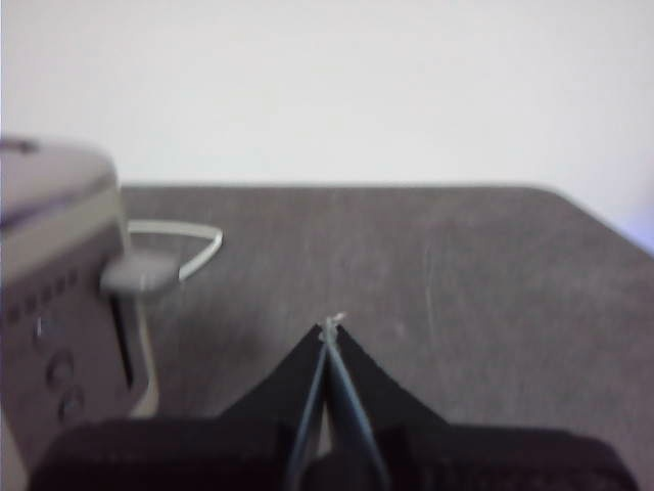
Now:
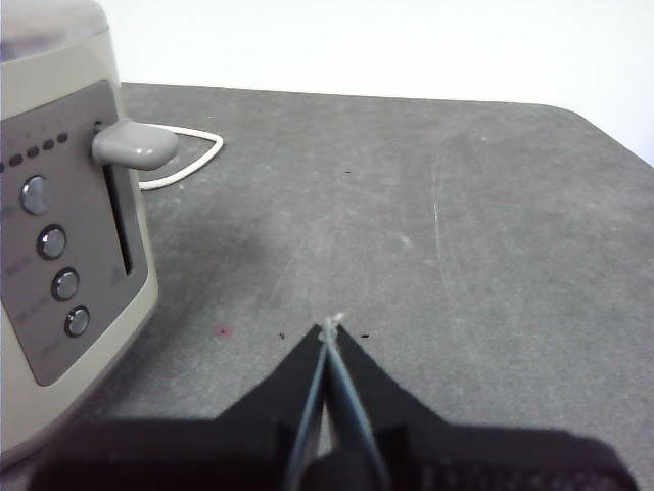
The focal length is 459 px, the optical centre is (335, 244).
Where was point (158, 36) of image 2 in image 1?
[163, 143]
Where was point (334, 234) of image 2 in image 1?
hidden
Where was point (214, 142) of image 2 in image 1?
[212, 240]
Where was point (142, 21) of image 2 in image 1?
[148, 131]
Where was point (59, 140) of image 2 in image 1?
[70, 280]
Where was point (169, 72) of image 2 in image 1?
[172, 174]
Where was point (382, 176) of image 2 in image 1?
[375, 264]
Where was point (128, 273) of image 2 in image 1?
[129, 389]
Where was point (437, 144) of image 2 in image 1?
[426, 229]
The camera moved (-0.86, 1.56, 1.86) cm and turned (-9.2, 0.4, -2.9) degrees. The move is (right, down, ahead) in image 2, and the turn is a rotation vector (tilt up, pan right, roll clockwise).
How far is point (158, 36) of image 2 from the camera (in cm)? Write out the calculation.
Match in image 1: (163, 143)
Lens distortion: small
Corrected for the turn = (163, 143) rotated by (9.2, -0.4, 2.9) degrees = (158, 52)
Shift in y = 52 − 36 = 16 px
Pixels from centre = 52 − 244 = -192 px
Depth = (focal length × move down − pixels from centre × move ahead) / shift = (459 × 1.56 − (-192) × 1.86) / 16 = (716.04 − (-357.12)) / 16 = 1073.16 / 16 = 67.1 cm
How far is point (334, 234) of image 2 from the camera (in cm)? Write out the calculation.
Match in image 1: hidden, so can't triangulate
Estimated depth ≈ 38.8 cm
